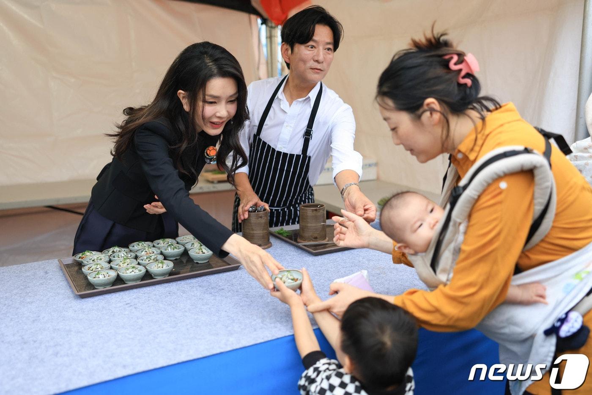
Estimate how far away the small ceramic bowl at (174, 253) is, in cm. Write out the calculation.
Edge pixels: (160, 249), (184, 249)
True size ≈ 8.9 cm
Size in the image = 184 − 160 = 24 px
Focal length ≈ 490 px
Distance from the camera = focal length × true size / size in the image = 490 × 8.9 / 24 = 181.7 cm
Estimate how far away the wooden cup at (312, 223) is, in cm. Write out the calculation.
Edge pixels: (312, 203), (312, 242)
True size ≈ 16.0 cm
Size in the image = 242 − 203 = 39 px
Distance from the camera = focal length × true size / size in the image = 490 × 16.0 / 39 = 201.0 cm
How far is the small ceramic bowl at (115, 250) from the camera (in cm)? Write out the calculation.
Edge pixels: (102, 252), (128, 247)
True size ≈ 10.0 cm
Size in the image = √((128 − 102)² + (252 − 247)²) = 26 px
Distance from the camera = focal length × true size / size in the image = 490 × 10.0 / 26 = 188.5 cm
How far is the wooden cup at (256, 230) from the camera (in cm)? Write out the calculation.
Edge pixels: (262, 206), (262, 248)
True size ≈ 16.8 cm
Size in the image = 248 − 206 = 42 px
Distance from the camera = focal length × true size / size in the image = 490 × 16.8 / 42 = 196.0 cm
